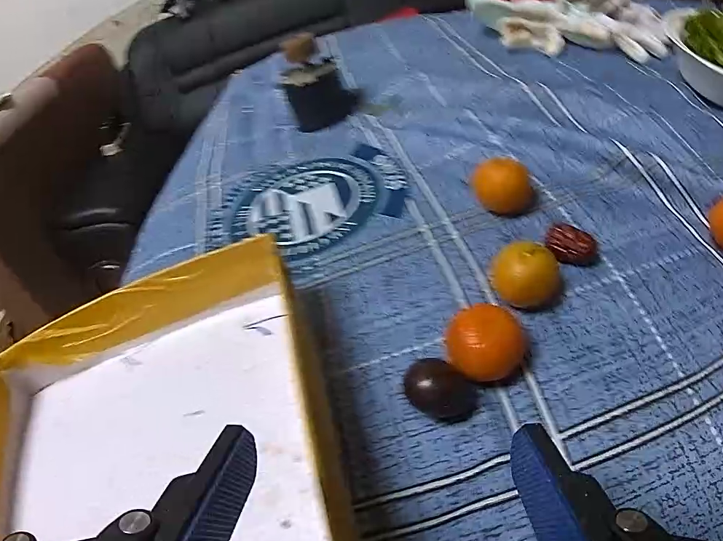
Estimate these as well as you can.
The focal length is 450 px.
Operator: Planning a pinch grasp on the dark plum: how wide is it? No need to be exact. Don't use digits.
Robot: two centimetres
